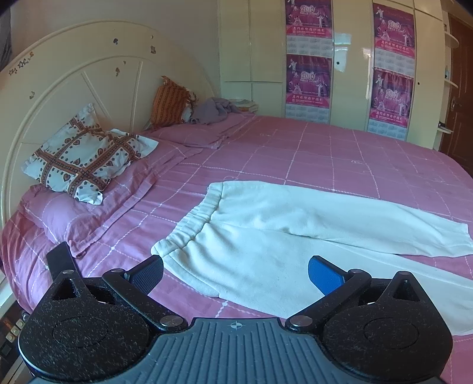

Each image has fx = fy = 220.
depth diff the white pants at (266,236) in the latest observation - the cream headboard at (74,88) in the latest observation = -13.7cm.
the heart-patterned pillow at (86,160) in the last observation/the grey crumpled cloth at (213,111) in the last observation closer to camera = The heart-patterned pillow.
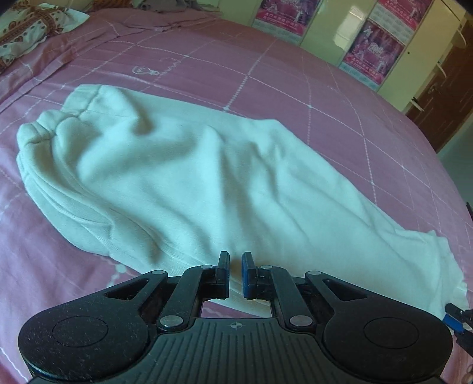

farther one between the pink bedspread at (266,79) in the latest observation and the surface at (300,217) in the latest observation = The pink bedspread at (266,79) in the latest observation.
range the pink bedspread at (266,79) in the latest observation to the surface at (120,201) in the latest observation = 45.7cm.
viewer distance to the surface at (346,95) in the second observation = 67.0cm.
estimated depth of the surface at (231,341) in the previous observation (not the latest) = 5.3cm.
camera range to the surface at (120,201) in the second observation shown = 18.4cm.
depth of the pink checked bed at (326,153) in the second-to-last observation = 89.0cm.
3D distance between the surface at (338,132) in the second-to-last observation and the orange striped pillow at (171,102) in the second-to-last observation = 98.4cm.
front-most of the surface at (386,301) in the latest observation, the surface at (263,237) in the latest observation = The surface at (386,301) in the latest observation.
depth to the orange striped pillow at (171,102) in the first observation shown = 110.5cm.
